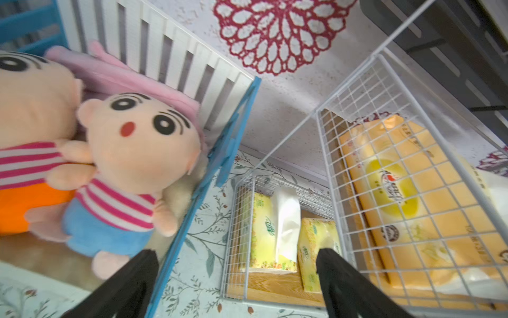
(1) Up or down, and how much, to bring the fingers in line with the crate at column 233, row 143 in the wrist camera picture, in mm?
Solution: 19 up
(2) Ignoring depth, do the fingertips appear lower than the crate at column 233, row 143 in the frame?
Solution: yes
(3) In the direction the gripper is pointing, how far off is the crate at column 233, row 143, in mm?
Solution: 103
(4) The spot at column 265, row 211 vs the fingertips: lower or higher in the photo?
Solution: higher
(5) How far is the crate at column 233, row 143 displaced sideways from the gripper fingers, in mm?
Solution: 8 left
